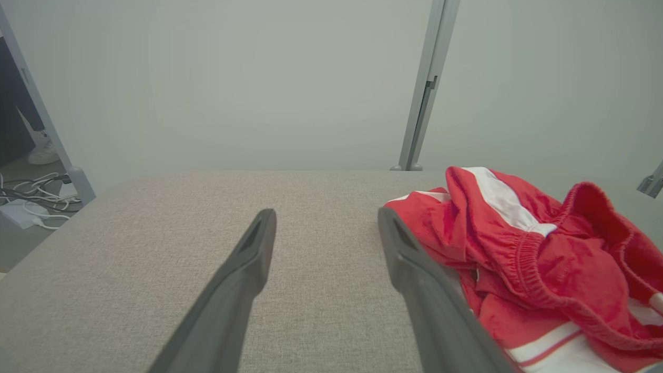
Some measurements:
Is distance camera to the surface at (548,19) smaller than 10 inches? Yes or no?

no

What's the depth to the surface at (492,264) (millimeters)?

about 230 millimeters

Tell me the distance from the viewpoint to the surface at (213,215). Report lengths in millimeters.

about 349 millimeters

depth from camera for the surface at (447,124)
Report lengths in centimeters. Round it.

about 78 centimeters

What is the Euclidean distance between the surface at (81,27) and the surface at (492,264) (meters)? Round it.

about 0.90 meters

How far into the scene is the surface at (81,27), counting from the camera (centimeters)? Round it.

about 57 centimeters

